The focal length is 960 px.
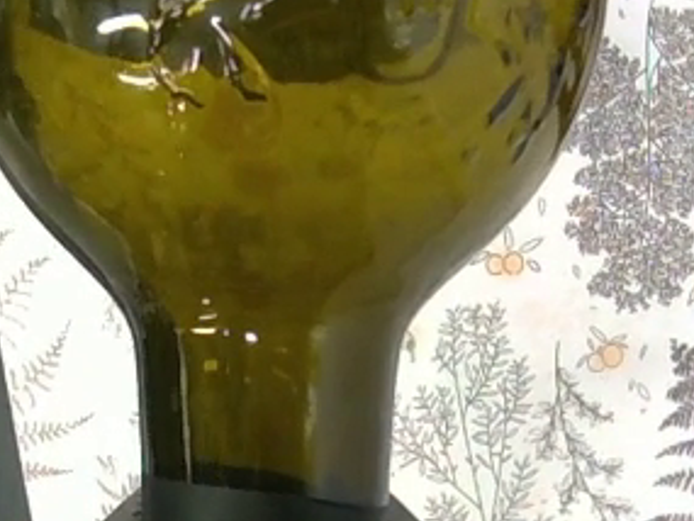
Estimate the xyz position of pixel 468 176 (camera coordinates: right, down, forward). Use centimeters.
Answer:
(1.3, -0.9, 11.0)

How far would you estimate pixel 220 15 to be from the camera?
100 mm

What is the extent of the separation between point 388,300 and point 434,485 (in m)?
0.332

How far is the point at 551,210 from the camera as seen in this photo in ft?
1.430

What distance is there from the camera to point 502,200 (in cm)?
11.6

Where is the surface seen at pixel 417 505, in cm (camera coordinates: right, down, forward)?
(3.2, 11.1, 42.8)

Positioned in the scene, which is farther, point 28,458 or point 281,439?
point 28,458

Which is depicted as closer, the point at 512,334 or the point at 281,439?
the point at 281,439

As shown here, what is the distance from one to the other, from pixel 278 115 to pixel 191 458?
0.133ft

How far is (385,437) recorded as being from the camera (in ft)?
0.392

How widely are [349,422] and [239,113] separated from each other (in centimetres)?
3.8

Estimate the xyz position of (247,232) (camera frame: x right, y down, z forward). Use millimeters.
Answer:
(-11, -3, 105)

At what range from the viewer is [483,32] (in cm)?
10.7

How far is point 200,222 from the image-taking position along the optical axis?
105 mm

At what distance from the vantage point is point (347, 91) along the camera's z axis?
0.333ft

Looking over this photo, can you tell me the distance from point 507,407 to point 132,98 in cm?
35.3

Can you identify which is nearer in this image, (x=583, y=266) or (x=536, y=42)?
(x=536, y=42)

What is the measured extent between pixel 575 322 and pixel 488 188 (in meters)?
0.336

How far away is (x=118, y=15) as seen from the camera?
10.1 cm

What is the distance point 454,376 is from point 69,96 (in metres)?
0.342

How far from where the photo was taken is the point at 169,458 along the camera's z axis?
4.37 inches
